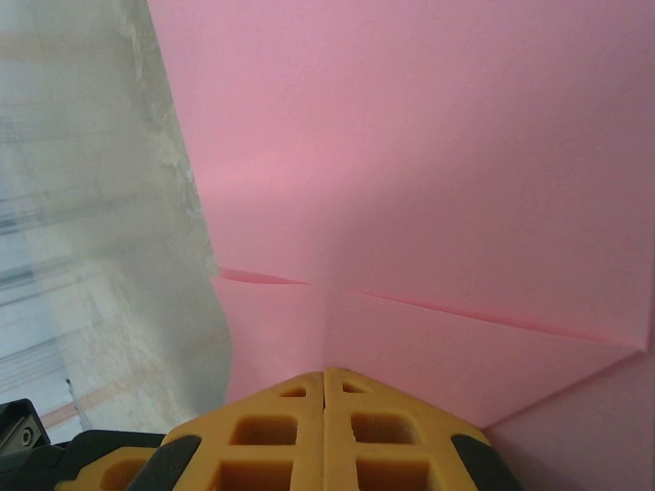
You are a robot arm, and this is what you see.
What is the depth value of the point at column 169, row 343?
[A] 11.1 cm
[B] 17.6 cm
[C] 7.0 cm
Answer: B
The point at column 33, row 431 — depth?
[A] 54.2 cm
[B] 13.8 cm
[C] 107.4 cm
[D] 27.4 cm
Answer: B
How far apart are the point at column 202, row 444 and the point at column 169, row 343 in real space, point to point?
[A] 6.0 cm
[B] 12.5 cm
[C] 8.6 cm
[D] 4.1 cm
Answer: B
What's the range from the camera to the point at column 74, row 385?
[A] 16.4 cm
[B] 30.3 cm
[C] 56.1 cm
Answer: C
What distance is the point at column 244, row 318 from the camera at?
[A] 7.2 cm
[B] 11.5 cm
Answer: B
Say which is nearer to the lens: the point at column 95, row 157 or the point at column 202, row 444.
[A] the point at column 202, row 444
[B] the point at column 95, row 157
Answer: A
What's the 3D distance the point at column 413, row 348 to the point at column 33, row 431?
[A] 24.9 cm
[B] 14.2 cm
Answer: B
